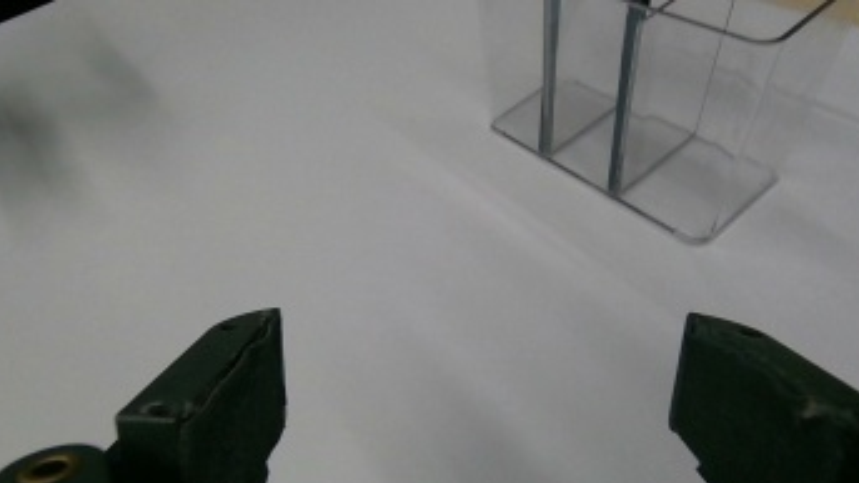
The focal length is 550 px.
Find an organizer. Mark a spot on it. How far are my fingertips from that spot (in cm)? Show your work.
Where the fingertips would meet: pixel (468, 332), depth ≈ 11.2 cm
Organizer: pixel (652, 96), depth ≈ 19.3 cm
Ahead = object depth - fingertip depth = 19.3 - 11.2 = 8.1 cm
Right of the fingertips ≈ 7.2 cm
Down from the fingertips ≈ -7.9 cm
Total distance = √(ahead² + right² + down²) = √(8.1² + 7.2² + (-7.9)²) = 13.4 cm
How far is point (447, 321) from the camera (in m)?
0.219
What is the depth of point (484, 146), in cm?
27.9
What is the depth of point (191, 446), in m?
0.065
